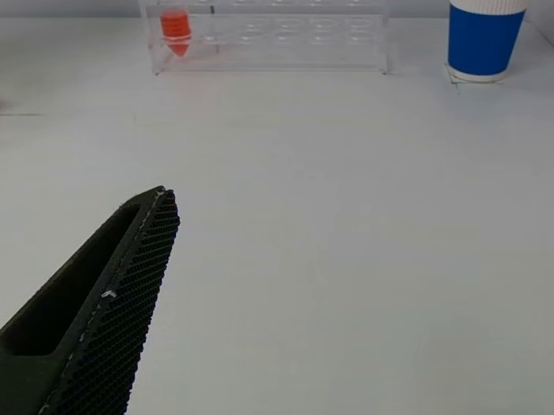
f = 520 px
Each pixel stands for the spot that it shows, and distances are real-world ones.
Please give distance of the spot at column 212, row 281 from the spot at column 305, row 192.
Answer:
Around 10.0 centimeters.
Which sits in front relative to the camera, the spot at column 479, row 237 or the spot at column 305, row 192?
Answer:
The spot at column 479, row 237.
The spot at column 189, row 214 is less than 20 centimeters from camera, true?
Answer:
No.
